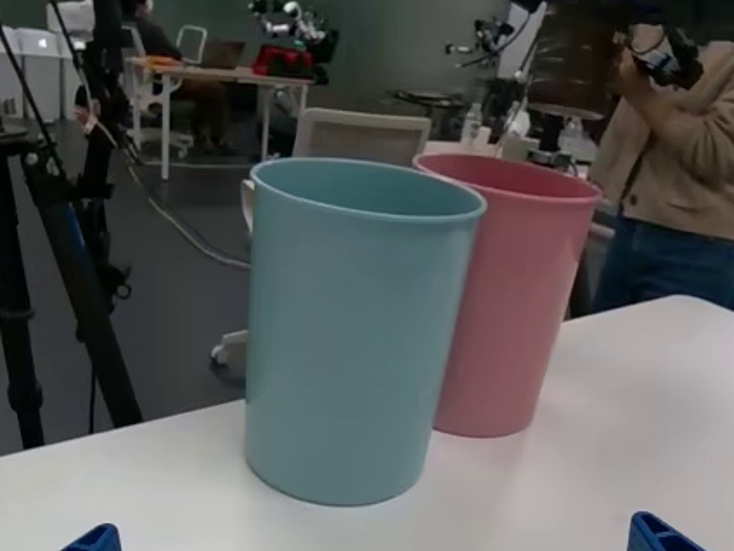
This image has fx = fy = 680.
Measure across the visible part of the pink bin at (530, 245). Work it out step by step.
Actual size ~ 23.5 cm
Edges: (508, 163), (508, 434)
Apparent size = 434 - 163 = 271 px
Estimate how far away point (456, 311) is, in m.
0.450
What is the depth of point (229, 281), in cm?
313.0
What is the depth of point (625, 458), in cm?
58.6
